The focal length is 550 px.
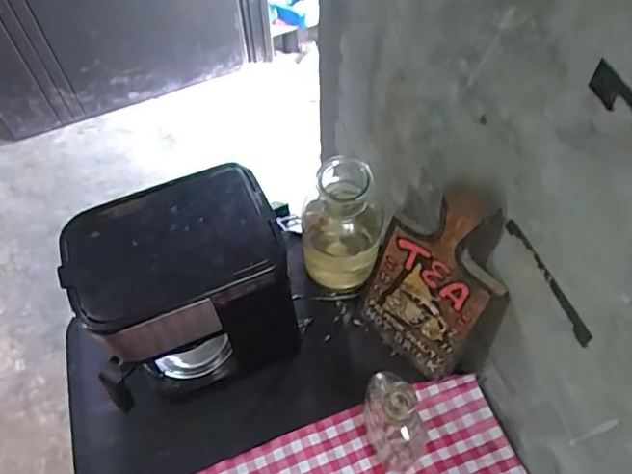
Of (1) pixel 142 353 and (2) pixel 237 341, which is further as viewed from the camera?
(2) pixel 237 341

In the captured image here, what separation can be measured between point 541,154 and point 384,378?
272 millimetres

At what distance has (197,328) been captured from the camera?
52.4cm

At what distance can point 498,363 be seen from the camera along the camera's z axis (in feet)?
2.07

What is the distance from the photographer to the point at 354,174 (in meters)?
0.68

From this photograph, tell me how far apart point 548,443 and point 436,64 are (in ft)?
1.34

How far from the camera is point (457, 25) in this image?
1.616 ft

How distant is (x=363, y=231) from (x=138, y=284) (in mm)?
325

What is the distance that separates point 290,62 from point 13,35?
1.47m

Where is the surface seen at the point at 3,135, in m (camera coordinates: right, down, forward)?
(-1.112, -0.362, 1.946)

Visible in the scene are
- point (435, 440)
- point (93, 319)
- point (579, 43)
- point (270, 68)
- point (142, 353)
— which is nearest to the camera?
point (579, 43)

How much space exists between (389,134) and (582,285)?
37.6cm

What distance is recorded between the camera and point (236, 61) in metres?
2.14

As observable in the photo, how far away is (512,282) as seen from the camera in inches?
20.97

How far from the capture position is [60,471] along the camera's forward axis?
1327mm

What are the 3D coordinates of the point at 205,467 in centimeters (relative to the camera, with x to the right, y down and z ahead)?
(-12.9, 27.1, 64.2)

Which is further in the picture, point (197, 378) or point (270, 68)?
point (270, 68)

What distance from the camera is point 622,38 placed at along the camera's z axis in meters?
0.32

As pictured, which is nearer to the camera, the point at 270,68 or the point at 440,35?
the point at 440,35

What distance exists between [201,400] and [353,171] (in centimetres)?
33.9

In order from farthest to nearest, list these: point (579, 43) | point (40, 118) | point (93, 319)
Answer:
1. point (40, 118)
2. point (93, 319)
3. point (579, 43)

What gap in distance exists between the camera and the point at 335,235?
73.0cm

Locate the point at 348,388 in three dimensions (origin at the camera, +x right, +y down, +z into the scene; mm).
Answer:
(42, 196, 705)
